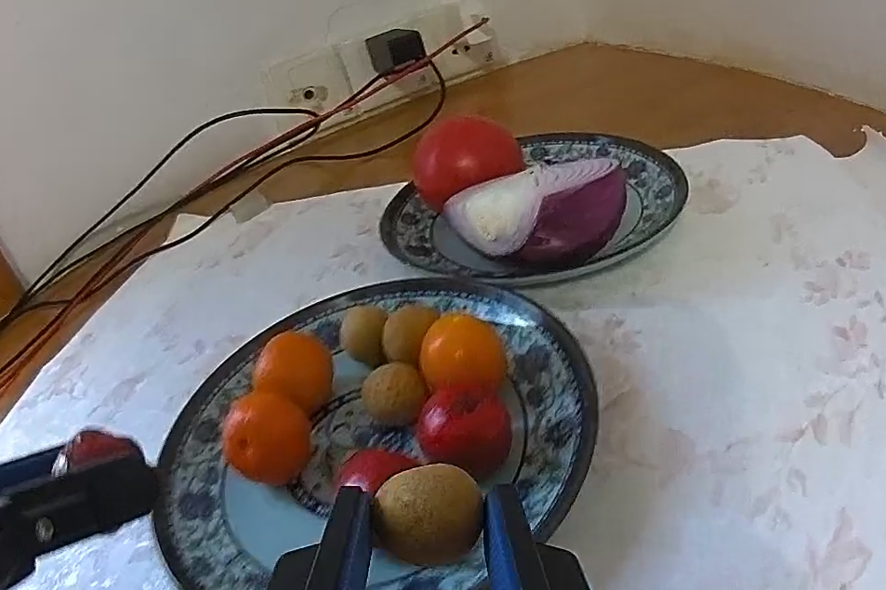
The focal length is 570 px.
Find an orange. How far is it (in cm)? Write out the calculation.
Position in the image: (267, 434)
Endpoints: (247, 476), (287, 397)
Size in the image = √((287 − 247)² + (476 − 397)²) = 89 px
Physical size ≈ 3.3 cm
Distance from the camera = focal length × physical size / size in the image = 570 × 3.3 / 89 = 21.1 cm
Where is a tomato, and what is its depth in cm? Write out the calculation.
Position in the image: (463, 152)
Endpoints: (413, 179), (509, 131)
Size in the image = √((509 − 413)² + (179 − 131)²) = 107 px
Physical size ≈ 6.2 cm
Distance from the camera = focal length × physical size / size in the image = 570 × 6.2 / 107 = 33.0 cm
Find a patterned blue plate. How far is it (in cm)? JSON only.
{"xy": [225, 530], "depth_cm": 19.8}
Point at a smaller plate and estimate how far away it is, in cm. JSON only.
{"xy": [411, 228], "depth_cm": 32.9}
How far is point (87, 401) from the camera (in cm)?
30.7
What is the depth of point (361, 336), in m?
0.24
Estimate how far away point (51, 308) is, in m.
0.46
